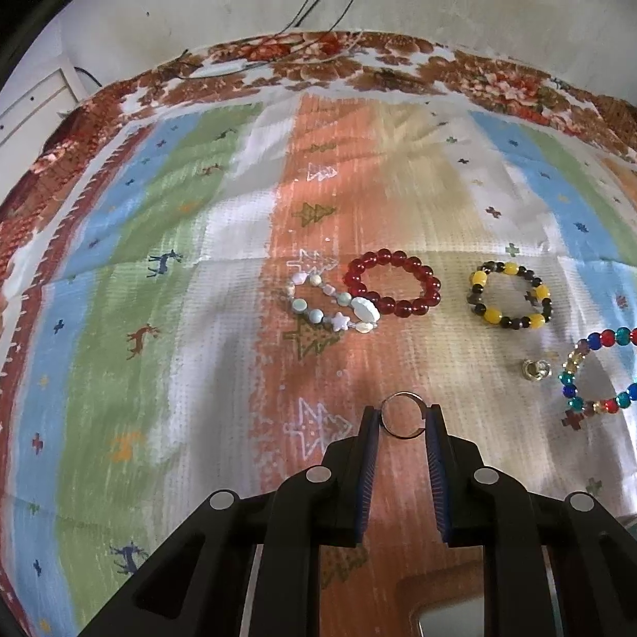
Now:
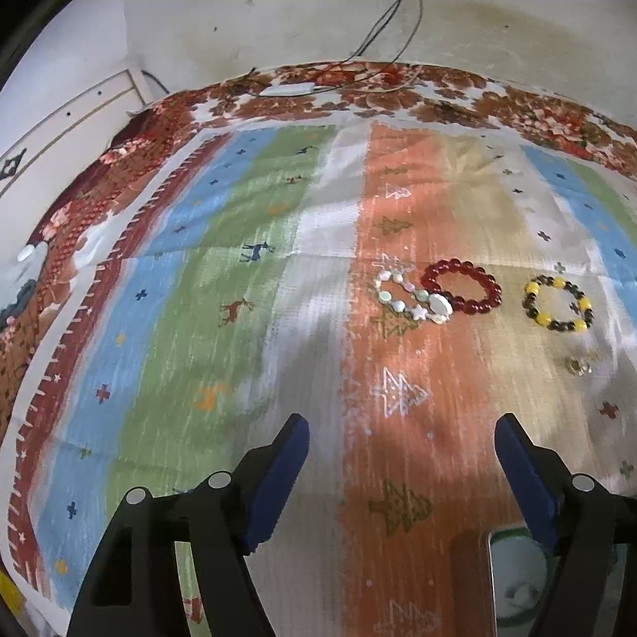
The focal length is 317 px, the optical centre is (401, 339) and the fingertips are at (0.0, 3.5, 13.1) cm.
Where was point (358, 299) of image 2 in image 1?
[268, 312]
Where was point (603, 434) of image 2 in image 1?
[566, 450]
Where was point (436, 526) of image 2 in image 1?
[375, 574]
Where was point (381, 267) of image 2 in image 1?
[297, 267]
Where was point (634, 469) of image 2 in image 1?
[602, 486]
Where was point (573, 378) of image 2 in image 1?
[530, 386]
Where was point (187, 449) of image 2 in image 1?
[112, 507]
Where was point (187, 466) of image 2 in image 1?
[116, 525]
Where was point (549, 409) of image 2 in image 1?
[501, 429]
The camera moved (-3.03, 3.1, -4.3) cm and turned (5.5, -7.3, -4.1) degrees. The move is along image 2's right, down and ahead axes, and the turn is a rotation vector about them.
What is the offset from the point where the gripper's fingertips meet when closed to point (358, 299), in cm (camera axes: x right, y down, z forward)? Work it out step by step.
Same point in image 1: (268, 312)
Lens distortion: too large to triangulate
Estimated depth ≈ 27.4 cm
Right of the camera = (x − centre x) × depth ÷ focal length = (358 − 401) × 27.4 ÷ 317 = -3.7 cm
Down from the camera = (y − centre y) × depth ÷ focal length = (299 − 339) × 27.4 ÷ 317 = -3.5 cm
From the fingertips = (right, down, depth) − fingertips = (-3.7, -3.5, 27.4) − (0.0, 3.5, 13.1) = (-3.7, -7.0, 14.3) cm
If I closed now, would that point be between the fingertips? no
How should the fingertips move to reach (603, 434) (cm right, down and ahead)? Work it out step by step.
Same point in image 1: (566, 450)
Lens distortion: large, but it has little effect on this depth
Corrected for the turn = (566, 450) rotated by (-5.5, 7.3, 4.1) degrees = (619, 511)
Parallax in y = 511 − 434 = 77 px
Pixels from centre = 511 − 339 = 172 px
Depth = (focal length × move down − pixels from centre × move ahead) ÷ parallax = (317 × 3.1 − 172 × (-4.3)) ÷ 77 = (982.7 − (-739.6)) ÷ 77 = 1722.3 ÷ 77 = 22.4 cm
Right of the camera ≈ 17.4 cm
Down from the camera ≈ 8.1 cm
From the fingertips = (right, down, depth) − fingertips = (17.4, 8.1, 22.4) − (0.0, 3.5, 13.1) = (17.4, 4.6, 9.3) cm
If I closed now, would that point be between the fingertips? no
